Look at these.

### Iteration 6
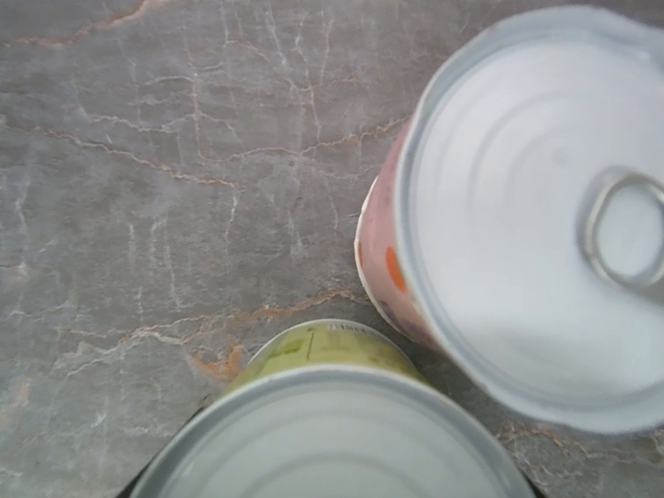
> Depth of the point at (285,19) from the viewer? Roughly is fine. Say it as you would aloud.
Five inches.
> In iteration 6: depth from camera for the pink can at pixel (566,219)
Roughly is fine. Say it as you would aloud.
Two inches.

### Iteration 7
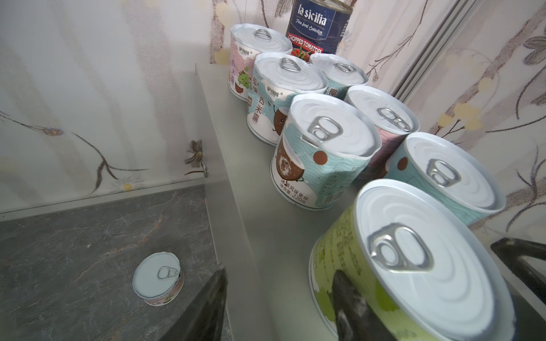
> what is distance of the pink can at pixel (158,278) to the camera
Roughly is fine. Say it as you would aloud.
Fourteen inches.
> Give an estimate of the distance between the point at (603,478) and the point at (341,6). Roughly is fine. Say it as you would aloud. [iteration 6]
Eight inches.

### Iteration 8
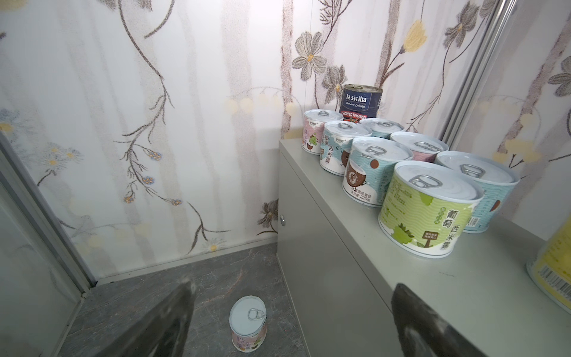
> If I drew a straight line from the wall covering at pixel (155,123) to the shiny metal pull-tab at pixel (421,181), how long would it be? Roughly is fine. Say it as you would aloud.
Twenty inches.
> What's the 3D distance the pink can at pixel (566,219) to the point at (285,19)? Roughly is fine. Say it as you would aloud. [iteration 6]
Five inches.
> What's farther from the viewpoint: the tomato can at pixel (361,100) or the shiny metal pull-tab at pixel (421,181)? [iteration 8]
The tomato can.
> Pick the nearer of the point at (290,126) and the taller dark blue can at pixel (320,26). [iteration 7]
The point at (290,126).
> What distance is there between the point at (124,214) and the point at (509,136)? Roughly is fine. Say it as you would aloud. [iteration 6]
Five inches.
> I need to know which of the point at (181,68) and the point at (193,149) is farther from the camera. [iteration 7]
The point at (193,149).
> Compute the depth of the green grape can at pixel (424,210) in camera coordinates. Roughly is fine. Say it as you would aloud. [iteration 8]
Seven inches.
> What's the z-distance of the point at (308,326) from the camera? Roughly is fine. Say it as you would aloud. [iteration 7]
Four inches.
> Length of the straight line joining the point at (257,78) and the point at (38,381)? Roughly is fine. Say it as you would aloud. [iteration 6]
Five inches.
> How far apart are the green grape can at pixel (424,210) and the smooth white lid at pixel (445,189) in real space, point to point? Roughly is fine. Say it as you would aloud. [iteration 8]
One inch.
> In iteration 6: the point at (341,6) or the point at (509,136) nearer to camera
The point at (509,136).
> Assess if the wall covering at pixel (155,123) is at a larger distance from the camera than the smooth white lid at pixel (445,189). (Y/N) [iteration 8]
Y.
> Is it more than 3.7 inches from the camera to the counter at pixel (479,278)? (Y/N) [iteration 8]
Y.
